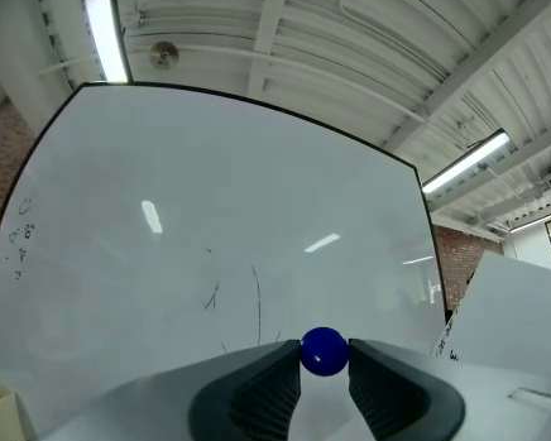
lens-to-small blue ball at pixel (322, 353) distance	8.3 cm
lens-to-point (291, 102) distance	172.8 cm
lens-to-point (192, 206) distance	34.5 cm
